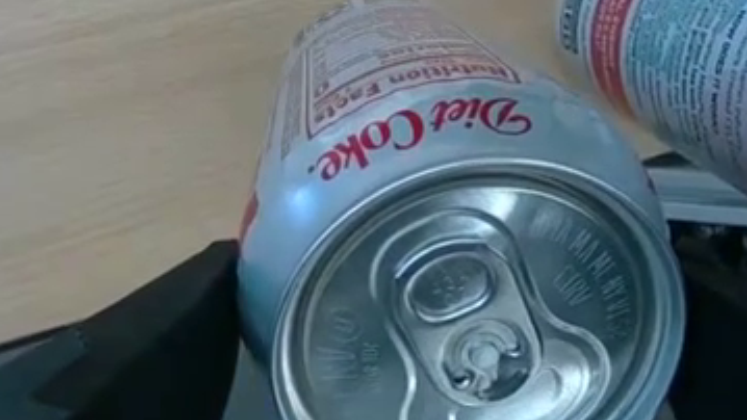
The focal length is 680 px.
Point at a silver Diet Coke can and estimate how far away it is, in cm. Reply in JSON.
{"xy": [465, 298], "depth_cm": 8.5}
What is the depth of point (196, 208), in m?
0.203
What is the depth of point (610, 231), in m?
0.084
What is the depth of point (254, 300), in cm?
8.8
